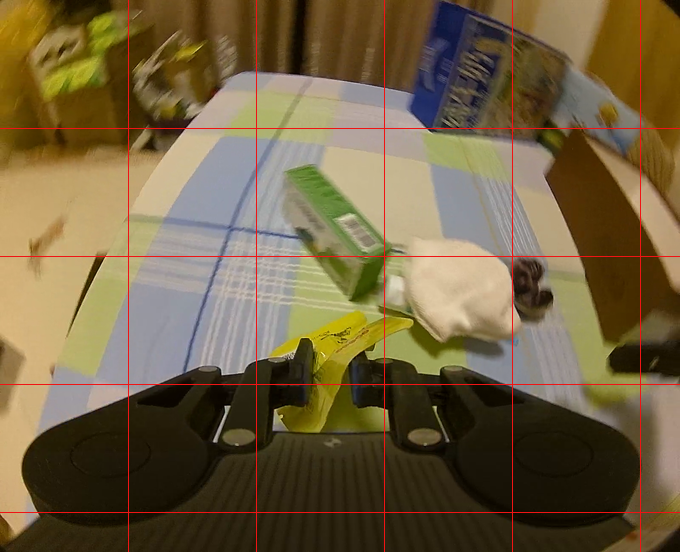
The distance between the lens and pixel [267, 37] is 116 cm.
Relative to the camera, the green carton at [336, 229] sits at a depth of 24 cm.
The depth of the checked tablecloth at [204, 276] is 26 cm.
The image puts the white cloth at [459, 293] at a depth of 22 cm.
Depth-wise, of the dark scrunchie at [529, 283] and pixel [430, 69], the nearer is the dark scrunchie at [529, 283].
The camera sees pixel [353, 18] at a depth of 109 cm.
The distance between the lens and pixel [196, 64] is 79 cm.
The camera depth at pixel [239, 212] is 31 cm.
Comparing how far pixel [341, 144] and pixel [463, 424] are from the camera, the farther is pixel [341, 144].
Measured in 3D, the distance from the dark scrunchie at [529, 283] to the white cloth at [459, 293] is 11 cm.
